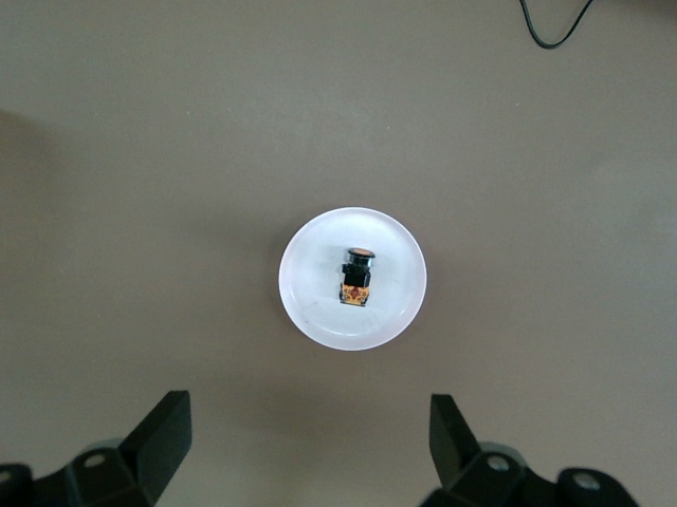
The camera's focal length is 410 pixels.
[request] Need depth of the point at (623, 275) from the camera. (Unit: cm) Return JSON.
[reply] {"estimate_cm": 54.1}
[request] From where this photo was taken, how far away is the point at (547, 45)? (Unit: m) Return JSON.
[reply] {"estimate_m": 0.483}
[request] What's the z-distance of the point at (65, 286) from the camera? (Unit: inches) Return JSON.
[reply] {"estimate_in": 20.5}
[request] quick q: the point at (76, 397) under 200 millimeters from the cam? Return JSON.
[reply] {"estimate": false}
